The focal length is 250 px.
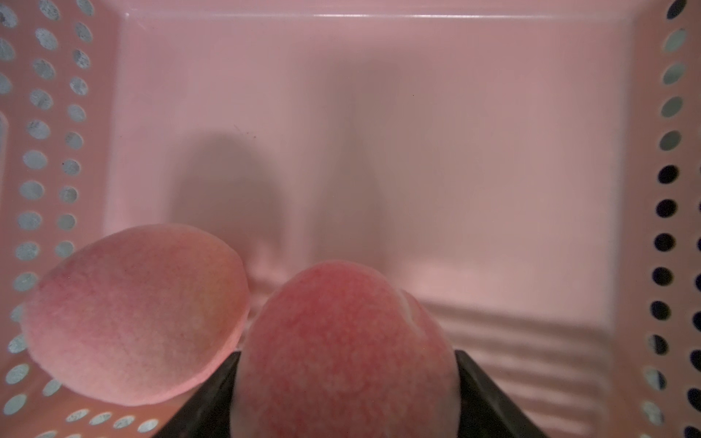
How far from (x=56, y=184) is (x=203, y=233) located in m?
0.096

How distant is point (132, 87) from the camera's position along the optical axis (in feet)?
0.525

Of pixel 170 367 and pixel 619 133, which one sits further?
pixel 619 133

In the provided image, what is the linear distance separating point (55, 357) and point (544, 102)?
9.64 inches

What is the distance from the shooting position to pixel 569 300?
13.3cm

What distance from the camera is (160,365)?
0.315 feet

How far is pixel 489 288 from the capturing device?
0.138 m

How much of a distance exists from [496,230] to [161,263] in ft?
0.541

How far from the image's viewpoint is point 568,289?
0.438 ft

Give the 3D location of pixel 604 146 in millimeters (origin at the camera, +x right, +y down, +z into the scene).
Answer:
(141, -39, 133)

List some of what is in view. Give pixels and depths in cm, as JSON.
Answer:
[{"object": "loose peach", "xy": [132, 315], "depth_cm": 9.1}, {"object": "basket", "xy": [417, 113], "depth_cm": 14.3}]

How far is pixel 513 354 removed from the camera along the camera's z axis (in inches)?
5.33

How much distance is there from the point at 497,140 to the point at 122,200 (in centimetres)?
23.3

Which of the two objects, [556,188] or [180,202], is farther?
[180,202]

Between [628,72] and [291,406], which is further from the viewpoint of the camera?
[628,72]

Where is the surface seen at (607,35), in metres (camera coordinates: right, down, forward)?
(0.143, -0.096, 0.134)

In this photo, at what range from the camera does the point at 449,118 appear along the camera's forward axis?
14.1 centimetres

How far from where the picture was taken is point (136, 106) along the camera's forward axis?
0.523 feet
